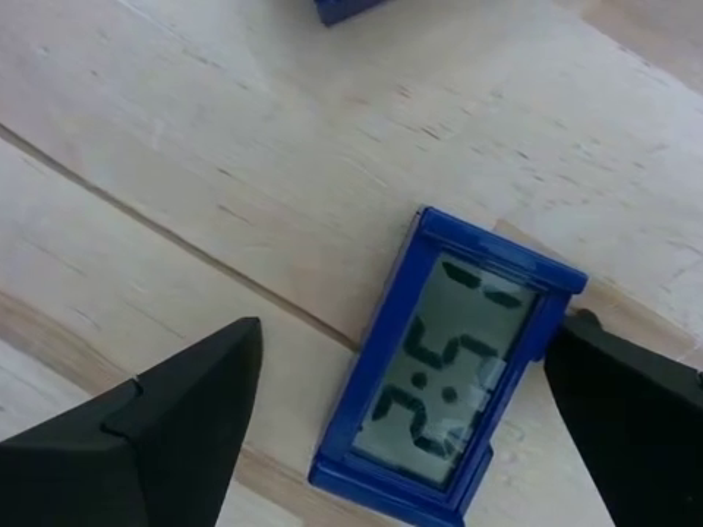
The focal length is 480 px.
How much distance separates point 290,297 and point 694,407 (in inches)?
3.05

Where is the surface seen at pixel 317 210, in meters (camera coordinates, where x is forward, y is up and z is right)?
(0.106, 0.012, -0.008)

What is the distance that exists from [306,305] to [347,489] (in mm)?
40

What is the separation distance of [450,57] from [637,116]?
0.04 meters

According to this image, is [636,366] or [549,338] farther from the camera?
[549,338]

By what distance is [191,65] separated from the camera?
0.10 meters

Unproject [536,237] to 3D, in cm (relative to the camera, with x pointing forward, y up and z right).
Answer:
(10.2, 0.6, 4.0)

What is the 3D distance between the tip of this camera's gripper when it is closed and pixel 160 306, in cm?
6.0

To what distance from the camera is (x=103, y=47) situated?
0.345 ft

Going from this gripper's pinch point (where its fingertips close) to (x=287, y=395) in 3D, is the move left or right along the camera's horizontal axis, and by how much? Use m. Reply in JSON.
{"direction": "left", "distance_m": 0.030}

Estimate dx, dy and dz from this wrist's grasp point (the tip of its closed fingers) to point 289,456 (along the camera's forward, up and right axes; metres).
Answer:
(0.006, -0.029, -0.030)

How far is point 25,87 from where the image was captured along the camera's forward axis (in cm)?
10.8

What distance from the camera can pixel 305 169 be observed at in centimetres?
10.5

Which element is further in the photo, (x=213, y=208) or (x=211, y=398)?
(x=213, y=208)

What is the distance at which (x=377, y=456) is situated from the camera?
10.2 cm

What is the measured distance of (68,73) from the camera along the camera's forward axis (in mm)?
106

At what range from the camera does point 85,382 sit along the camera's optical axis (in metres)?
0.12

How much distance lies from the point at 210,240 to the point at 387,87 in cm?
5.2

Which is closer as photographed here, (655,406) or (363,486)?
(655,406)

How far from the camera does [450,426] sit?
10.1 centimetres

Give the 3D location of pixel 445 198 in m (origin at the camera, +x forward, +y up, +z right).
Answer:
(0.103, 0.014, 0.021)

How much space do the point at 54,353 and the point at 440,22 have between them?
0.384 feet

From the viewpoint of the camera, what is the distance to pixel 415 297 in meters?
0.10

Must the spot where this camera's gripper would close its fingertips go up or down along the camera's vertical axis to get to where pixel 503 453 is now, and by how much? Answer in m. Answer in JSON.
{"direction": "down", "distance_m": 0.027}
